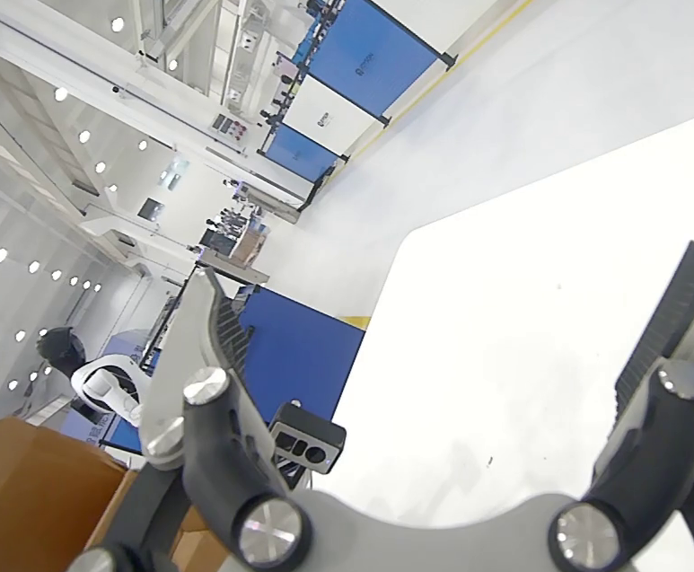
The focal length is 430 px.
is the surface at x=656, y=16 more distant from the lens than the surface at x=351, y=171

No

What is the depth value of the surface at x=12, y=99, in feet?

Its depth is about 15.5 feet.

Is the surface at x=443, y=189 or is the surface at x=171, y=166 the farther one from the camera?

The surface at x=171, y=166 is the more distant one.

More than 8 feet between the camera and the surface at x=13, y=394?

Yes

